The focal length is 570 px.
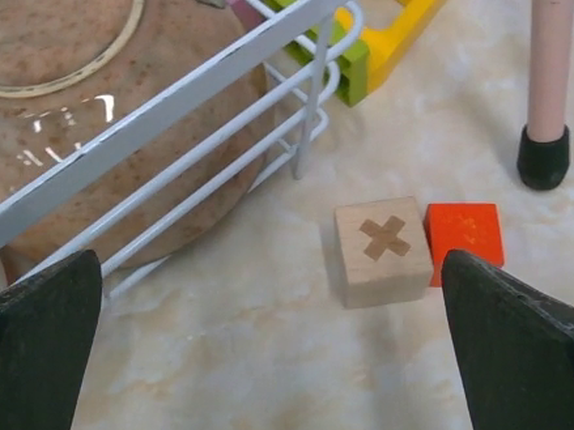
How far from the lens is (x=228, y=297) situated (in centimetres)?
22.6

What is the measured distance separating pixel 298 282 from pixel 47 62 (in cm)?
12.1

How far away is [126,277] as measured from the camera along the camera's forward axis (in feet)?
0.696

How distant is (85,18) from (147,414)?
0.139 metres

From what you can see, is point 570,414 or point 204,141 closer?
point 570,414

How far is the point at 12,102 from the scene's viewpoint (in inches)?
6.47

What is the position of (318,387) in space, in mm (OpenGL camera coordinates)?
(11, -62, -208)

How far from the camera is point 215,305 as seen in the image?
0.739ft

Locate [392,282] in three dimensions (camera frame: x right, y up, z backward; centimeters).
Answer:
(3.7, -2.3, -19.7)

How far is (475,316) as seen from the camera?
0.128m

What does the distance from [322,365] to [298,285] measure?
0.106 feet

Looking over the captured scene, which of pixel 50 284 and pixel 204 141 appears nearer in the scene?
pixel 50 284

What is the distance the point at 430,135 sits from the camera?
0.252 m

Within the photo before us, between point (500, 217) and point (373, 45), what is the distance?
9.6 centimetres

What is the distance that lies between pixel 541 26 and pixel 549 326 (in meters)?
0.128

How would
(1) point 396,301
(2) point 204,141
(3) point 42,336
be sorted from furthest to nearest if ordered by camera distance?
(1) point 396,301 → (2) point 204,141 → (3) point 42,336

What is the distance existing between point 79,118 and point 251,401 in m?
0.116

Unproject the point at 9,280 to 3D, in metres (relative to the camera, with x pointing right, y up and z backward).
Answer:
(-0.103, -0.024, -0.210)

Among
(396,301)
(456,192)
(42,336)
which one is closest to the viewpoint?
(42,336)

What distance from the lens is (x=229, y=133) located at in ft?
0.546

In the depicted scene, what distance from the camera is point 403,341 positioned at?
21.3 cm

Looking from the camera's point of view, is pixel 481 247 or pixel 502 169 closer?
pixel 481 247

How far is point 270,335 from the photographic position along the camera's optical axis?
0.715 ft
